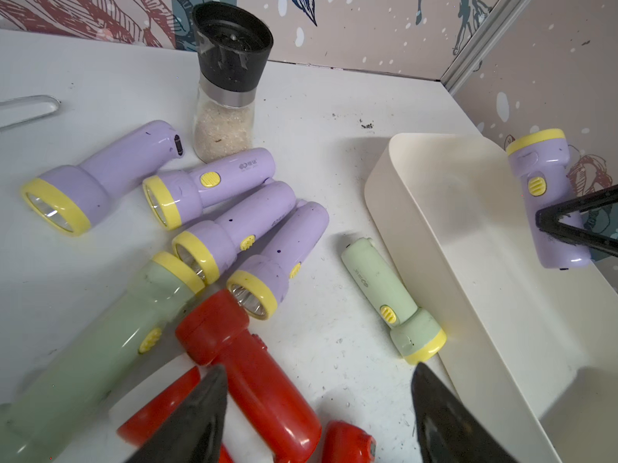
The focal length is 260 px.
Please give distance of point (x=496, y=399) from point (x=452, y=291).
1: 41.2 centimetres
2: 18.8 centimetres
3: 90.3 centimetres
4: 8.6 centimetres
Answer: 4
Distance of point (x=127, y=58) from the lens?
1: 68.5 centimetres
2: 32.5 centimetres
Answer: 2
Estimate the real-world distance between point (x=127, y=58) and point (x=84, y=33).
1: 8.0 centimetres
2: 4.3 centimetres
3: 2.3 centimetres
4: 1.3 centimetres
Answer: 1
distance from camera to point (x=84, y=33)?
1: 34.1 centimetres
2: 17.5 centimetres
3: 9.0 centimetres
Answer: 1
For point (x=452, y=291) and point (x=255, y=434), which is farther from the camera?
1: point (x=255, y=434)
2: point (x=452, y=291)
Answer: 2
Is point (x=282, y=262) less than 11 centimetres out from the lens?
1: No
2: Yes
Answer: 1
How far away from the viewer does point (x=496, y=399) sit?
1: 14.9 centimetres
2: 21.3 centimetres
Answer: 2
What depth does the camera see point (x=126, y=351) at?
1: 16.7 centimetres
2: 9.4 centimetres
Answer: 1
